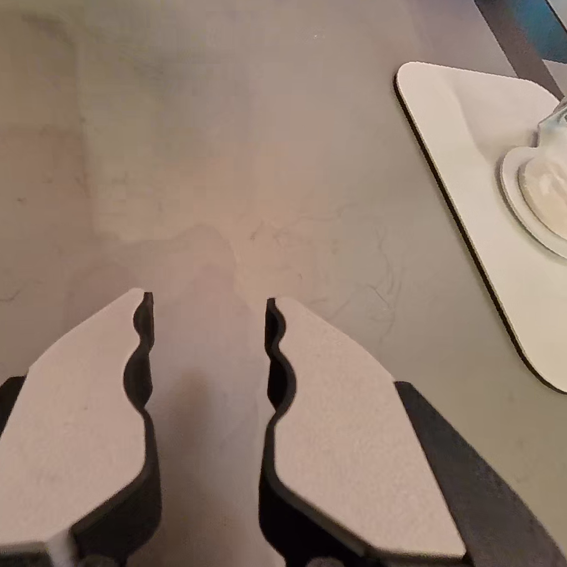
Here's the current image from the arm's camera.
Quick one: depth of the spot at pixel [123, 373]? [cm] 8.9 centimeters
Quick one: depth of the spot at pixel [151, 192]? [cm] 18.9 centimeters
Quick one: depth of the spot at pixel [467, 401]? [cm] 21.8 centimeters
Quick one: depth of the spot at pixel [234, 171]? [cm] 21.6 centimeters
Quick one: depth of the spot at pixel [467, 252]? [cm] 26.9 centimeters
Quick one: depth of the spot at pixel [386, 81]? [cm] 31.1 centimeters
How far away does the spot at pixel [482, 222] sit from the point where this was shot? [cm] 28.1 centimeters
